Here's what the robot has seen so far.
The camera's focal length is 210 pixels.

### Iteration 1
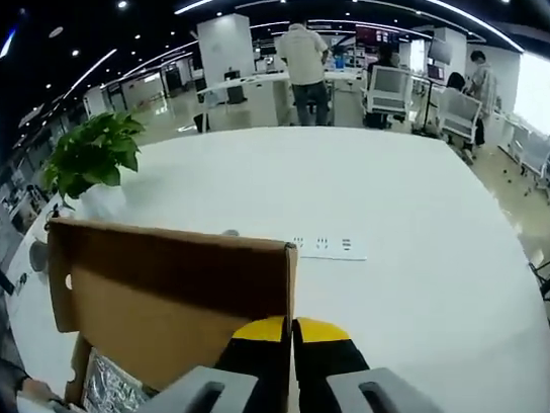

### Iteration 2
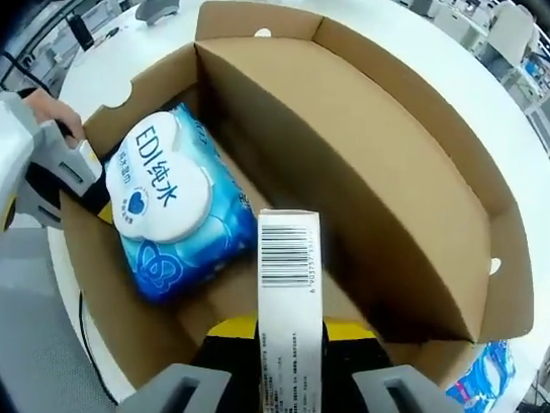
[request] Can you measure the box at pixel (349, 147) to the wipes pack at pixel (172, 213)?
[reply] 100 mm
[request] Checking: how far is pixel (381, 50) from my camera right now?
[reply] 153 mm
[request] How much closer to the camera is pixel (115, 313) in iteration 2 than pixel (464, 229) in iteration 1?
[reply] 232 mm
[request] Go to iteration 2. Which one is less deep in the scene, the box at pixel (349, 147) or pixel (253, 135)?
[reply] the box at pixel (349, 147)
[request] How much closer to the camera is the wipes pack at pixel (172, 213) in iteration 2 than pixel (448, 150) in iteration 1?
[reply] 485 mm
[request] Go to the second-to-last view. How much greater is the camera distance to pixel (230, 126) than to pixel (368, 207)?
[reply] 2870 mm
